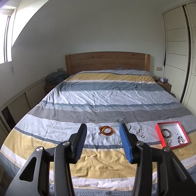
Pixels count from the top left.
* **distance camera to the spot at (121, 122) (cm):** 60.3
* **straight-line distance the wooden headboard located at (107, 61) to the bed located at (104, 96) (cm):** 111.9
* **closer to camera (the wooden headboard located at (107, 61) vs the spot at (164, 120)):** spot at (164, 120)
* **the bed located at (104, 96) range from camera (cm):** 98.8
